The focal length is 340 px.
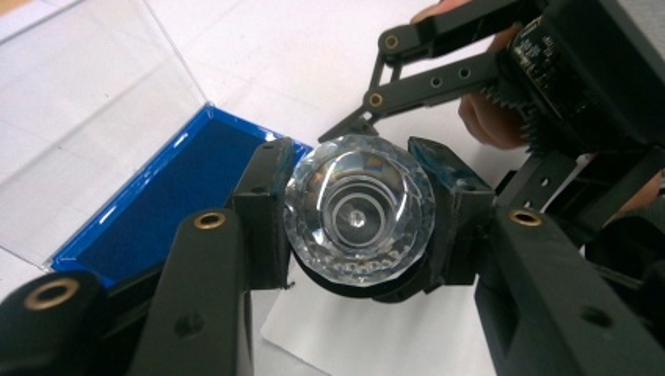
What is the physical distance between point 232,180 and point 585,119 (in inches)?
6.82

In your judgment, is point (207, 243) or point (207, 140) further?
point (207, 140)

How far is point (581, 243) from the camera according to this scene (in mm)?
117

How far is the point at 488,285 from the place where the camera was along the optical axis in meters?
0.077

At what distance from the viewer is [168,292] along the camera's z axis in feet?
0.188

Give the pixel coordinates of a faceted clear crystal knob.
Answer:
[359,213]

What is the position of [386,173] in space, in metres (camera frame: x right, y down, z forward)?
(0.015, -0.004, 0.091)

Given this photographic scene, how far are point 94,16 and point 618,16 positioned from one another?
21.6 centimetres

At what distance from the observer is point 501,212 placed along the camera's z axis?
0.256ft

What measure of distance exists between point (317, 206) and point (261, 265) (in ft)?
0.068

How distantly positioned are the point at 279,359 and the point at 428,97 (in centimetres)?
14.1

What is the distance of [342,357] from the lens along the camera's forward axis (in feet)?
0.564

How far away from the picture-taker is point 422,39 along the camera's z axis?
124 mm

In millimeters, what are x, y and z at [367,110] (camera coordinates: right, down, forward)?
(14, -30, 131)

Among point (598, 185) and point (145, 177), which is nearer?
point (598, 185)

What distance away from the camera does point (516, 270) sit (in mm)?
65

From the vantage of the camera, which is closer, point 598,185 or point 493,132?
point 598,185

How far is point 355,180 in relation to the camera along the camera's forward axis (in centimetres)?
9.0
